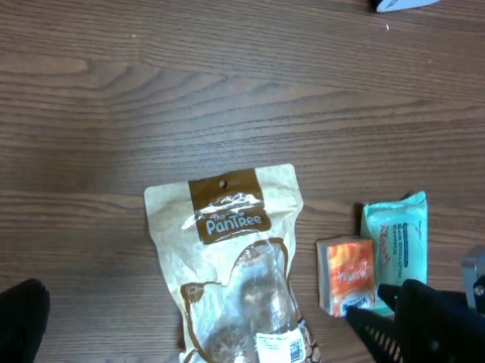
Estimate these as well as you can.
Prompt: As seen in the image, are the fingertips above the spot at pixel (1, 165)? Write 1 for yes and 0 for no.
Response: 0

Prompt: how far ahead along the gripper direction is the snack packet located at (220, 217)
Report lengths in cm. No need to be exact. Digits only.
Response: 19

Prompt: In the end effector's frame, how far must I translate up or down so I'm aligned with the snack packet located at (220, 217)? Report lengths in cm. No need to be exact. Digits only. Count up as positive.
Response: -9

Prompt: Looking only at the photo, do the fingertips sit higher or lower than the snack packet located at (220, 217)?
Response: lower

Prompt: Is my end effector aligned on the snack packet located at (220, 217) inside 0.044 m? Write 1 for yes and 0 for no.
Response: 0

